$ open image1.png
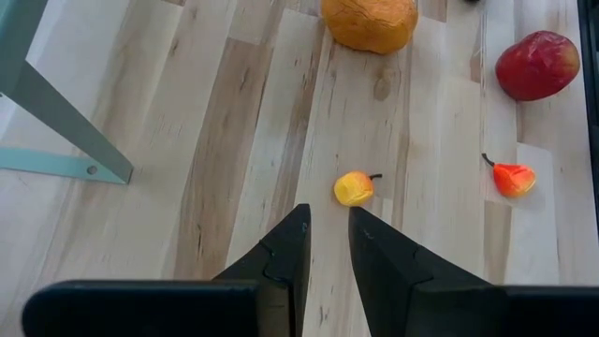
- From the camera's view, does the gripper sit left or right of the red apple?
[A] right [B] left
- B
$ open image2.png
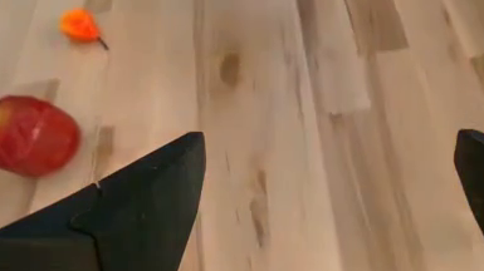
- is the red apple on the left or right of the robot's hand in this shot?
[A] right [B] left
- B
